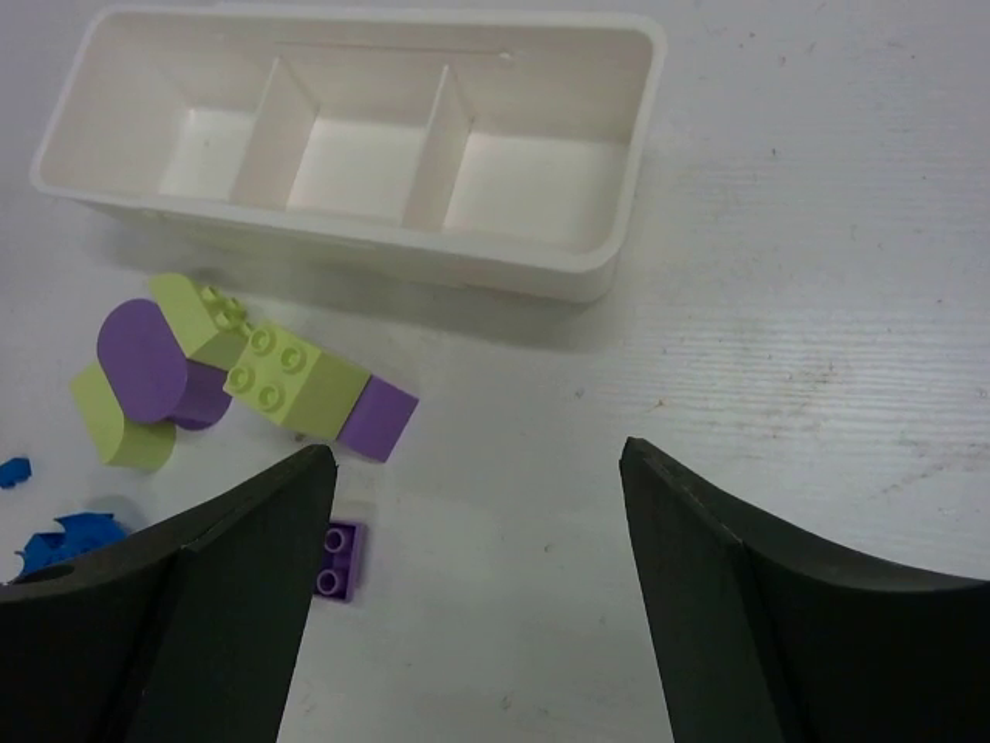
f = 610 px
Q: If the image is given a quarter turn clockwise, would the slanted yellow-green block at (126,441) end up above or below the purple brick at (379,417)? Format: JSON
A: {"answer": "above"}
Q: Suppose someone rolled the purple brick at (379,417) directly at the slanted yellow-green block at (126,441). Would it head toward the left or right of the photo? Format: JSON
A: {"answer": "left"}
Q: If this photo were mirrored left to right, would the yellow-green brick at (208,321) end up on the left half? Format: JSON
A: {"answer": "no"}
